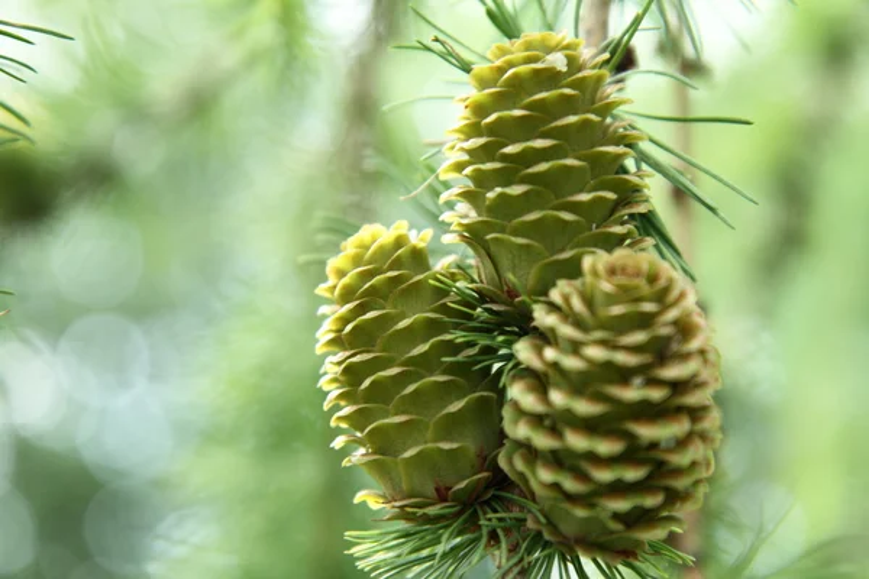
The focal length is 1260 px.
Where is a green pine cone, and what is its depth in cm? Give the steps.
Location: (613, 406)
Edge pixels: (598, 556), (630, 252)
Apparent size = sqrt((630 - 598)^2 + (556 - 252)^2) = 306 px
Real size: about 3.3 cm
Distance = focal length * real size / apparent size = 1260 * 3.3 / 306 = 13.6 cm
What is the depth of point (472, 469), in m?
0.15
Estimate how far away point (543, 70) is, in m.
0.15
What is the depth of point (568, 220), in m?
0.15
